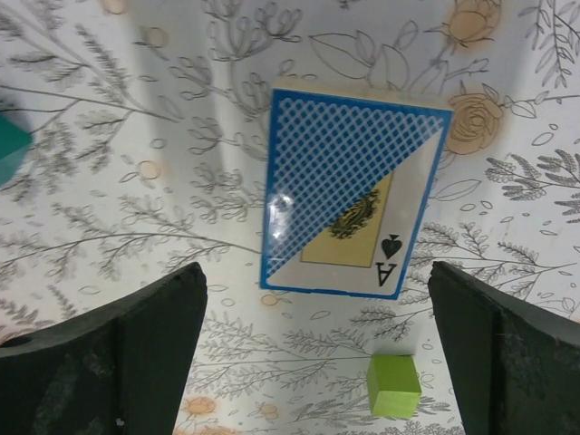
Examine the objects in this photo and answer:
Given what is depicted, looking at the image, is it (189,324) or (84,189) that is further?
(84,189)

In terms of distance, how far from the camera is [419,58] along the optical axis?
0.146 meters

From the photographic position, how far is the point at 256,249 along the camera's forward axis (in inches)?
7.66

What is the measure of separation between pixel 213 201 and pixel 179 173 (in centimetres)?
1.9

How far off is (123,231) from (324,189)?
4.05 inches

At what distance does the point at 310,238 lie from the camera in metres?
0.163

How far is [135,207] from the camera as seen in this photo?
0.609 ft

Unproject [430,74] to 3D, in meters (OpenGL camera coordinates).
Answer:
(0.055, 0.055, -0.149)

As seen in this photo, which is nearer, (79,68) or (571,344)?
(571,344)

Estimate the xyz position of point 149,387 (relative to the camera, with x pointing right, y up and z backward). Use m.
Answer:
(-0.036, -0.043, -0.102)

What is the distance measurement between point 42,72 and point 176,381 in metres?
0.127

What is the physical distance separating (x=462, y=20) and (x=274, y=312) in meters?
0.163

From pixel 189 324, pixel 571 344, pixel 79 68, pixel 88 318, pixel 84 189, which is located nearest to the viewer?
pixel 571 344

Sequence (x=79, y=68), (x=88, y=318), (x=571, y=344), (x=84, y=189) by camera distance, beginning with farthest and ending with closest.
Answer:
(x=84, y=189) → (x=79, y=68) → (x=88, y=318) → (x=571, y=344)

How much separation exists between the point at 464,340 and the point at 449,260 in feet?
0.294

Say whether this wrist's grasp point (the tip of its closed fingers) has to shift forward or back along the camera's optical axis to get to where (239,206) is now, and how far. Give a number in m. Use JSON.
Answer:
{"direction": "forward", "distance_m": 0.034}

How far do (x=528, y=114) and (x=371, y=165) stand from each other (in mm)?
72

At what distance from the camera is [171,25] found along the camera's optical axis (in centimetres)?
14.6

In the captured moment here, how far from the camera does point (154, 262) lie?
201mm

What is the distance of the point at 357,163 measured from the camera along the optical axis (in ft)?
0.477

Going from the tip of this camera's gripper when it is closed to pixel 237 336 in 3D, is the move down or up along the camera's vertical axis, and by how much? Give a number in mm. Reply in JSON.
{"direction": "down", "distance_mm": 48}

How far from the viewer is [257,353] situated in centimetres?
23.3

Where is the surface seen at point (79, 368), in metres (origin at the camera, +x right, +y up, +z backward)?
(-0.039, -0.028, -0.074)

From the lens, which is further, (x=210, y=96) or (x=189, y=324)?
(x=210, y=96)

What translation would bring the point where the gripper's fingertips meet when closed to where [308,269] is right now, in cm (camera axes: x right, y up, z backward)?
(-0.2, -0.3, -2.4)

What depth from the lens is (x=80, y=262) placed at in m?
0.204

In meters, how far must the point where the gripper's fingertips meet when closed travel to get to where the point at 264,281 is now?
0.037
